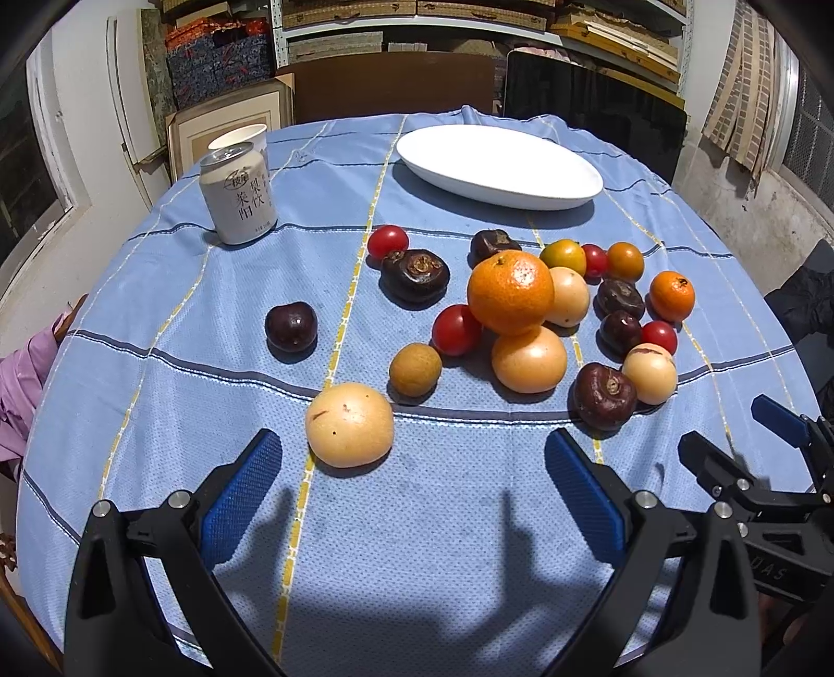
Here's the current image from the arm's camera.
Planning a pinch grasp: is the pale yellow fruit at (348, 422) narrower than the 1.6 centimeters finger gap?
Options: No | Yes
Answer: No
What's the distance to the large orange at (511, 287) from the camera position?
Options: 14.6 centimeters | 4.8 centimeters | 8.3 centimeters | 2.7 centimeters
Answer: 14.6 centimeters
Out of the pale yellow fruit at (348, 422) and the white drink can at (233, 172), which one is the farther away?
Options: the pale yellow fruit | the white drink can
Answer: the white drink can
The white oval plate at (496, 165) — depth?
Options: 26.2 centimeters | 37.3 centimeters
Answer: 37.3 centimeters
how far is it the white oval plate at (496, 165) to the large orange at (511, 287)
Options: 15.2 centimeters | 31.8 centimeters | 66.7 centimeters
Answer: 31.8 centimeters
